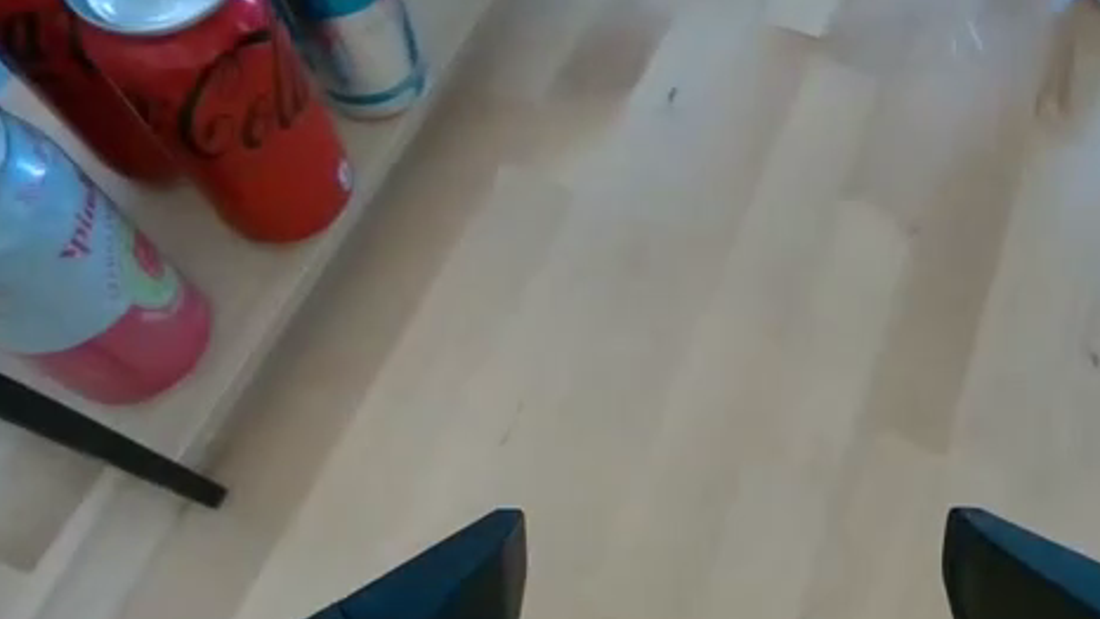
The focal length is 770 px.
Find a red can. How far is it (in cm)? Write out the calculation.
Position in the image: (185, 34)
Endpoints: (153, 123), (293, 50)
Span in the image = √((293 − 153)² + (123 − 50)²) = 158 px
Actual span ≈ 5.7 cm
Distance from the camera = focal length × actual span ÷ span in the image = 770 × 5.7 ÷ 158 = 27.8 cm
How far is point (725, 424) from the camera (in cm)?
38.7
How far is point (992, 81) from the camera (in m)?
0.481
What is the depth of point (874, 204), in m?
0.441
